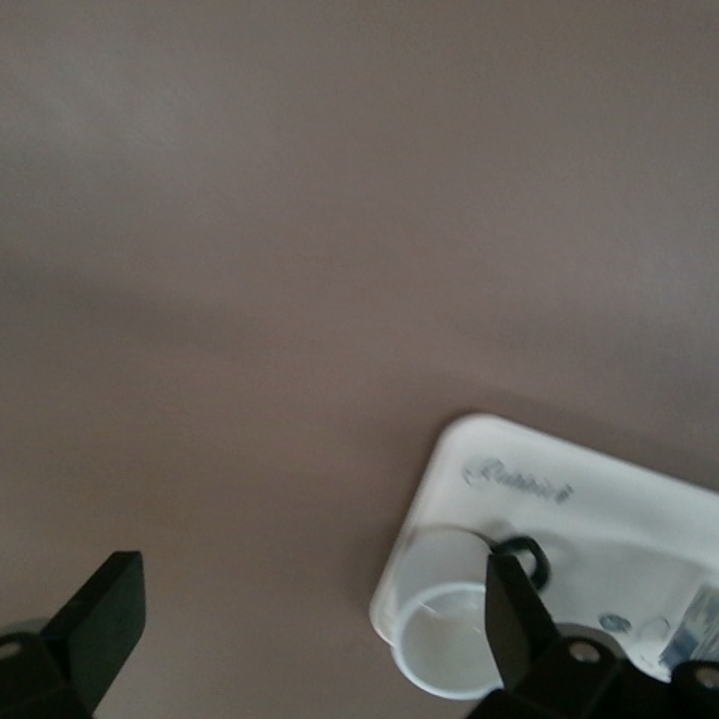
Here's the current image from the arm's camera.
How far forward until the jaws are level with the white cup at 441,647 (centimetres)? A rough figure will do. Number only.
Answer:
27
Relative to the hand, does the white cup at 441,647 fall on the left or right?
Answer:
right
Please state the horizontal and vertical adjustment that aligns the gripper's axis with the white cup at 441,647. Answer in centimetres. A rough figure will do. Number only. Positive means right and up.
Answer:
[8, -18]
